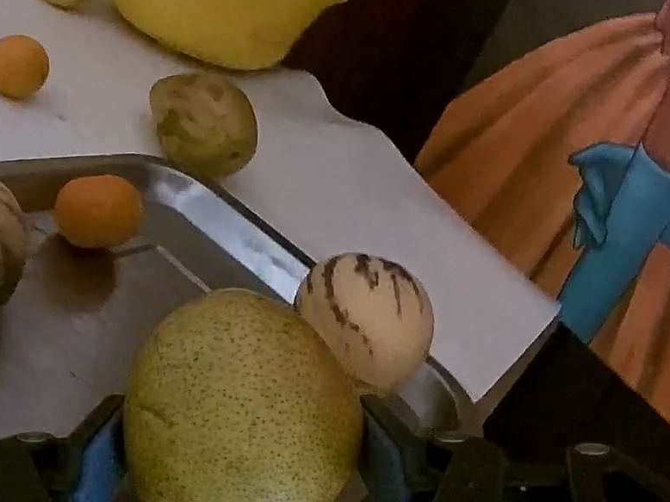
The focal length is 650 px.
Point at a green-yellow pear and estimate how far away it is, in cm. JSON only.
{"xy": [241, 420], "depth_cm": 11.7}
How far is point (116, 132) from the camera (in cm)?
34.5
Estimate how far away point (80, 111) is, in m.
0.347
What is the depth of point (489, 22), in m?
0.677
